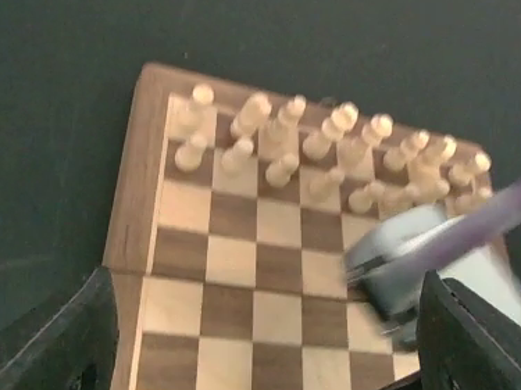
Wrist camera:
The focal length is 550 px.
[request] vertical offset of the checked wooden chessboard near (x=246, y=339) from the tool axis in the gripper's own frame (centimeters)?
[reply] 17.0 cm down
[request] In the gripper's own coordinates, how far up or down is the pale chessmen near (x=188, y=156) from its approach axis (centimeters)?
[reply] 9.2 cm down
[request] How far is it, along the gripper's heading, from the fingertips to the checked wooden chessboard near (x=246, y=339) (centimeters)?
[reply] 14.7 cm
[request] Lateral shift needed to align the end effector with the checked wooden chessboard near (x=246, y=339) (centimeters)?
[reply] 1.3 cm left
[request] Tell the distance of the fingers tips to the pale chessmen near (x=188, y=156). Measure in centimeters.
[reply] 24.1 cm
